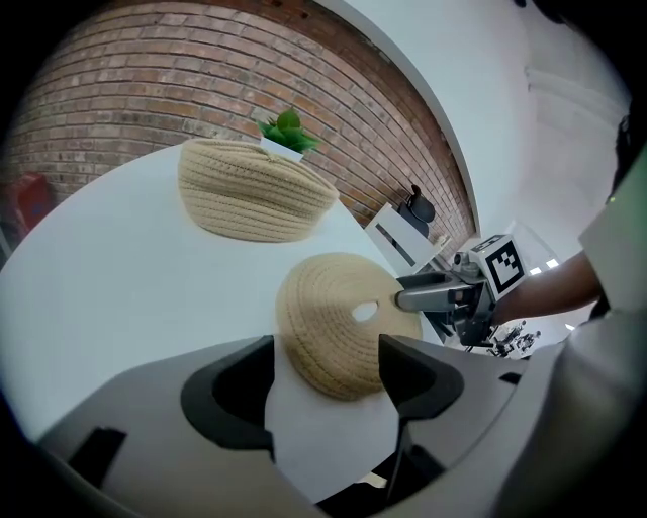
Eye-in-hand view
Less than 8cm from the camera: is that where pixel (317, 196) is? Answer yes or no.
No.
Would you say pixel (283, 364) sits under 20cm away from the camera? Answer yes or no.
Yes.
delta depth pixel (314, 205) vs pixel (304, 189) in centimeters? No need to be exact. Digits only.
3
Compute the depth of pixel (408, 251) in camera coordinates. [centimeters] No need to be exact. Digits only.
62
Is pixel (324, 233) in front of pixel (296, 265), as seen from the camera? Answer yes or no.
No.
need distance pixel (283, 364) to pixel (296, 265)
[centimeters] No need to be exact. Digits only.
11
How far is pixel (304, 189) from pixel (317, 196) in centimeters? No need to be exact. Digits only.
2
